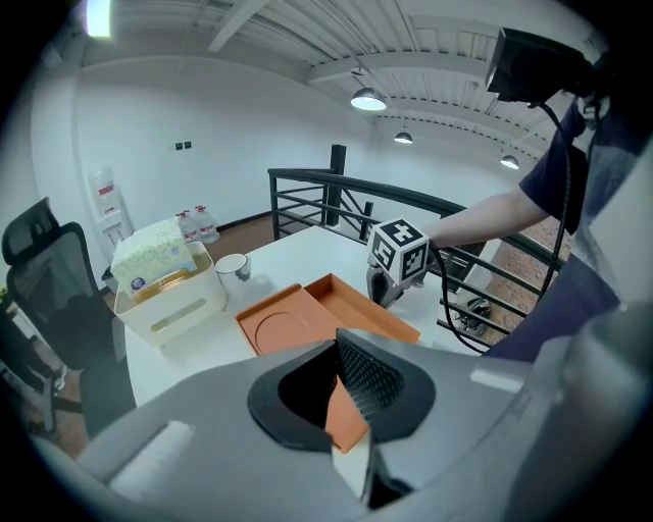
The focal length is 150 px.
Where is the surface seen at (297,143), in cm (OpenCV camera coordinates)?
(-61.7, -222.0, 253.3)

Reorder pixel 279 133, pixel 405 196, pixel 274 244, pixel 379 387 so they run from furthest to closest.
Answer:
pixel 279 133
pixel 405 196
pixel 274 244
pixel 379 387

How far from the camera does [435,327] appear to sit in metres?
0.33

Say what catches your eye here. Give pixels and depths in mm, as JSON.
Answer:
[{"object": "lid", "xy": [282, 329], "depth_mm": 228}]

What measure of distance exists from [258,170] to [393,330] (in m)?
2.88

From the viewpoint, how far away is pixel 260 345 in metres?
0.20

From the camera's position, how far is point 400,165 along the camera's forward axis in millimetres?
3638

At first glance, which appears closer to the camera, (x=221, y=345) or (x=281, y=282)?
(x=221, y=345)

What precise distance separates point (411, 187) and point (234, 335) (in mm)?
4583

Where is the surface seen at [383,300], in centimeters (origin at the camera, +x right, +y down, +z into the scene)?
(11.5, 9.0, 31.3)

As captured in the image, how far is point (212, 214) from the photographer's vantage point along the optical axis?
6.558 feet

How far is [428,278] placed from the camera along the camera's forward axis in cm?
49.0

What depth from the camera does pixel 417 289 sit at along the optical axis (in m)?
0.44

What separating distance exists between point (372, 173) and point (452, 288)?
371.6 cm

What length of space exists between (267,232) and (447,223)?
2.43m

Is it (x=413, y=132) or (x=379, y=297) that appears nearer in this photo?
(x=379, y=297)

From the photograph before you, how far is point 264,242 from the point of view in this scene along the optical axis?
82.46 inches

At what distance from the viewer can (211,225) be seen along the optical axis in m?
1.89
